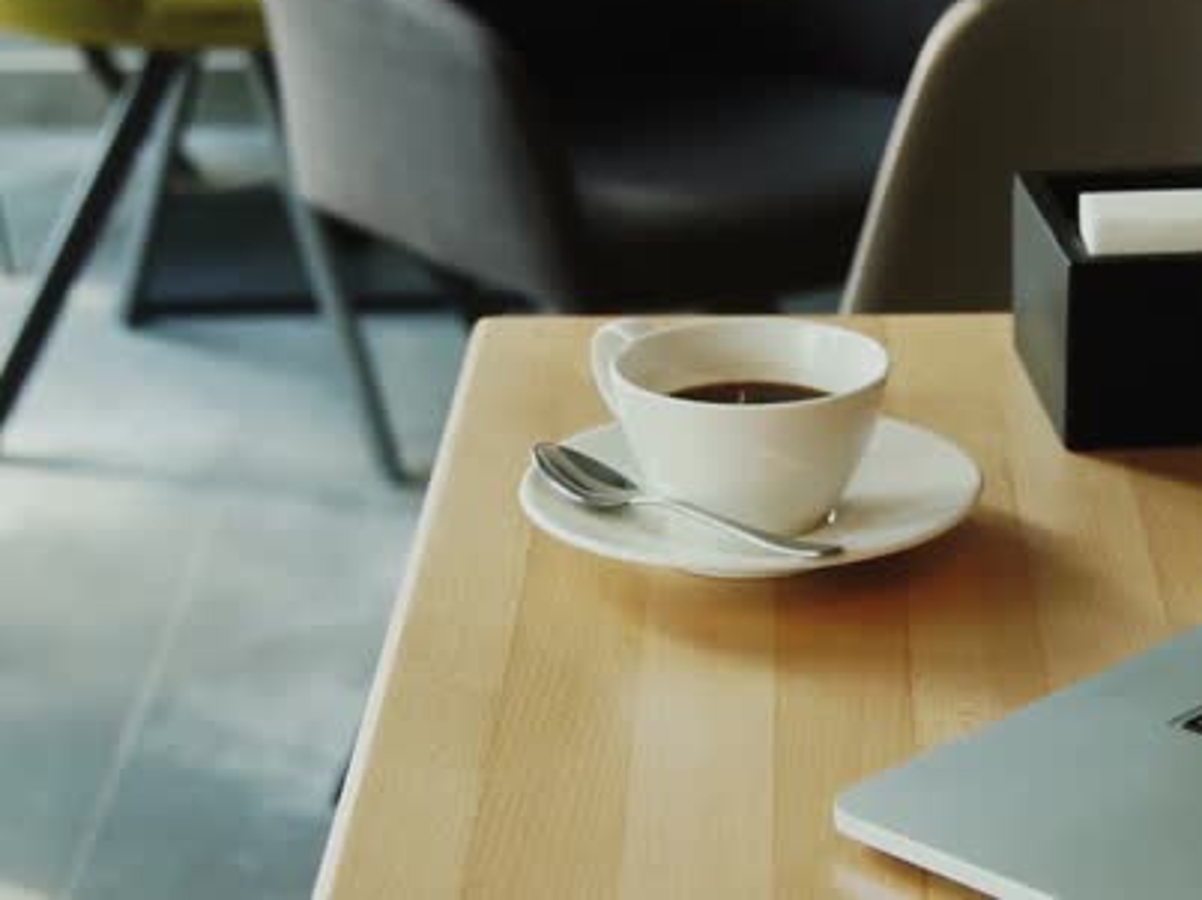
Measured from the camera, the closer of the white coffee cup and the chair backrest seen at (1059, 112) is the white coffee cup.
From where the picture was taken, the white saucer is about 5 ft away.
